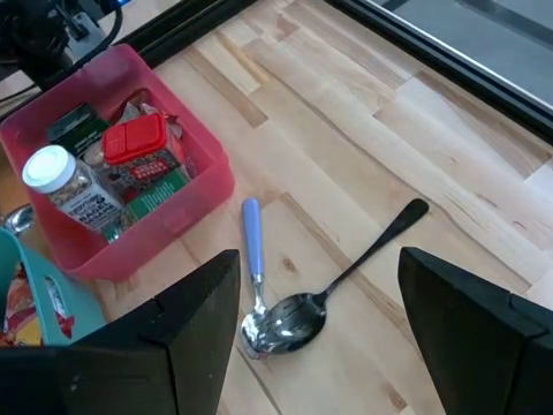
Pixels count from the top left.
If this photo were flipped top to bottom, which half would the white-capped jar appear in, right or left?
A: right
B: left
B: left
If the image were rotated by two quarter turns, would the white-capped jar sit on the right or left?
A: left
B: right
B: right
